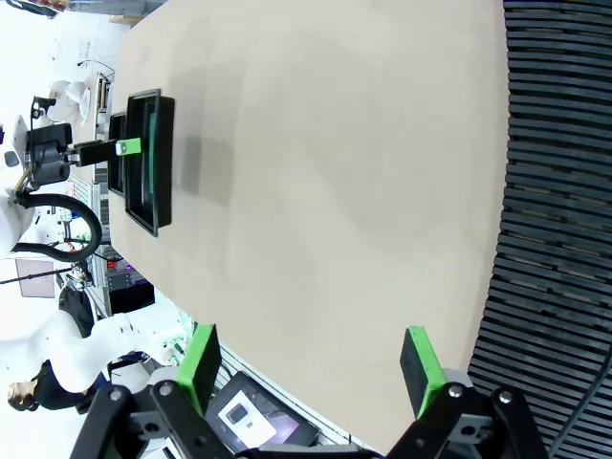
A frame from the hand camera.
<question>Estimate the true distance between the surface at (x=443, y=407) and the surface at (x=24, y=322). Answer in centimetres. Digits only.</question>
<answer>346.6</answer>
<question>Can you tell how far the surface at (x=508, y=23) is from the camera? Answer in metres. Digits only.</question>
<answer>0.172</answer>
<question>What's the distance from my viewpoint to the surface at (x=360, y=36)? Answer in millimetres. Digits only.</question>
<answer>277</answer>
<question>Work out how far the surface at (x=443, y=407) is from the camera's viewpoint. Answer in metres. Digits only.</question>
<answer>0.083</answer>
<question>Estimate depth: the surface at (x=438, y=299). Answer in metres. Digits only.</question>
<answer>0.267</answer>
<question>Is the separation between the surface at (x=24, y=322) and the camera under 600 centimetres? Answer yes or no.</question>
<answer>Yes.</answer>
